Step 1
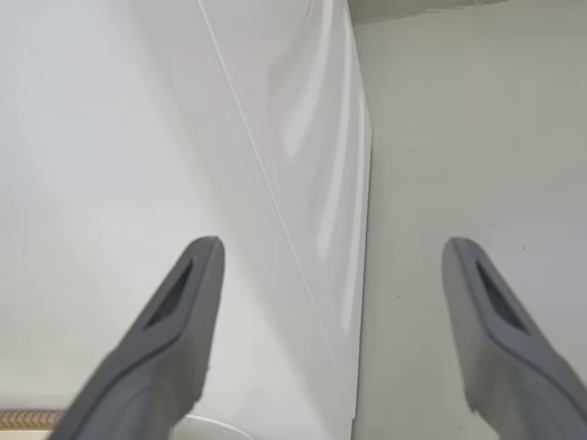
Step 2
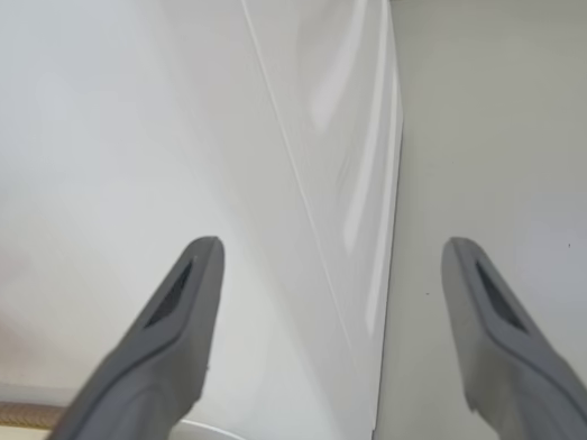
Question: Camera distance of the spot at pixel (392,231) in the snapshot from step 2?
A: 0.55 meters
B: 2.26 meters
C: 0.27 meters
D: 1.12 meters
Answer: A

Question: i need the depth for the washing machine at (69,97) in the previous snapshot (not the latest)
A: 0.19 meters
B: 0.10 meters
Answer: A

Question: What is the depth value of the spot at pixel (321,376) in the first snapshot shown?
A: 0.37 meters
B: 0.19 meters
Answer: A

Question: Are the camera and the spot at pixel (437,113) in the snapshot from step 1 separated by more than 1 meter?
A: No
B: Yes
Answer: A

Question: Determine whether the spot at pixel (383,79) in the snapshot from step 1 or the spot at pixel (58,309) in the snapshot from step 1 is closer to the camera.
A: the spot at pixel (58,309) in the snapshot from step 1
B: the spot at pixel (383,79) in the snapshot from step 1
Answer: A

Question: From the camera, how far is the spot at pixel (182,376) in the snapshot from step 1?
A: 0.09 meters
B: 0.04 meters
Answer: A

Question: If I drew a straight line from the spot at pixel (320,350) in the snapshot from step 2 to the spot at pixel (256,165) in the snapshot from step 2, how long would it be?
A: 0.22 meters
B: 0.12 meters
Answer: B

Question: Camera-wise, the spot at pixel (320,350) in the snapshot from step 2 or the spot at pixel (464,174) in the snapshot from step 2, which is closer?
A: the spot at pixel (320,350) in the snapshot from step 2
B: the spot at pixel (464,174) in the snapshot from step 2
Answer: A

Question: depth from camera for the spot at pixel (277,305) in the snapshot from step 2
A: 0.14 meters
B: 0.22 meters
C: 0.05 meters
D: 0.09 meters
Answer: B

